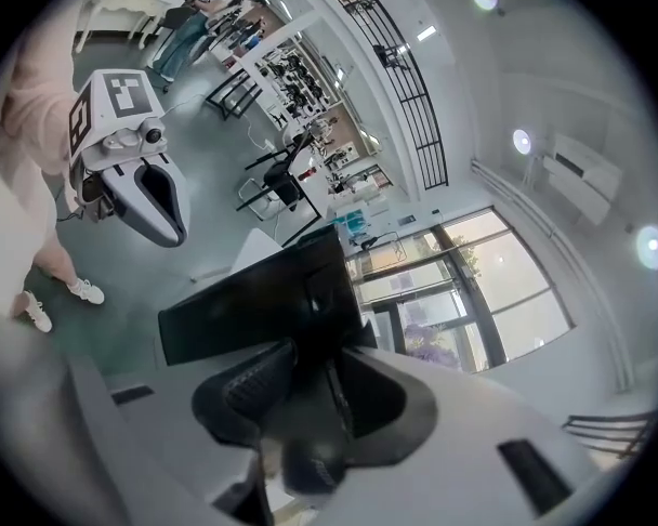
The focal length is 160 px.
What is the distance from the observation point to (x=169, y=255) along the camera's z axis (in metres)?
0.844

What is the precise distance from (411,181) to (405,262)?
2363 mm

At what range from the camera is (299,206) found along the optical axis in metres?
3.026

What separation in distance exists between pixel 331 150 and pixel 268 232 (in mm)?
6657

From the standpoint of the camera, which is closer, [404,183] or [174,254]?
[174,254]

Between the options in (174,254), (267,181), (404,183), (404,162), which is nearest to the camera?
(174,254)

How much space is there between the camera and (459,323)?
2613 mm

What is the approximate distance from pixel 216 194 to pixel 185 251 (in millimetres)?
735

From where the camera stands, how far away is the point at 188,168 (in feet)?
3.598

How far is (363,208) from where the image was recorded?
499.6 cm

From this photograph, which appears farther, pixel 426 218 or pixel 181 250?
pixel 426 218

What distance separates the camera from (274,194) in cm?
225.2

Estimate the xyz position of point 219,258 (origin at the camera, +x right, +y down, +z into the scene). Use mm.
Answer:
(-951, -45, 1247)

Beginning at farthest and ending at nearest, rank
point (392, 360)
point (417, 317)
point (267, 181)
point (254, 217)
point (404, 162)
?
point (404, 162) > point (417, 317) > point (254, 217) > point (267, 181) > point (392, 360)

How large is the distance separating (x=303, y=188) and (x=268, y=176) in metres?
0.392

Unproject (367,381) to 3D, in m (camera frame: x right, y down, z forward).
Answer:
(0.023, 0.067, 0.080)

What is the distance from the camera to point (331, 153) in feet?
21.924

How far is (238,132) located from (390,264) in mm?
4225

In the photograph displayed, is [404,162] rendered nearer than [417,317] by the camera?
No

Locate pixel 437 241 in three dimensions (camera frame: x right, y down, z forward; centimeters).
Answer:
(278.0, -53.8, 380.0)

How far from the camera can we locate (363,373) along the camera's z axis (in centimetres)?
8.1

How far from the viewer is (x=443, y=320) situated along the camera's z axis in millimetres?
2809

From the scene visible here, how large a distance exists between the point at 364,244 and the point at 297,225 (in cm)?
242.8
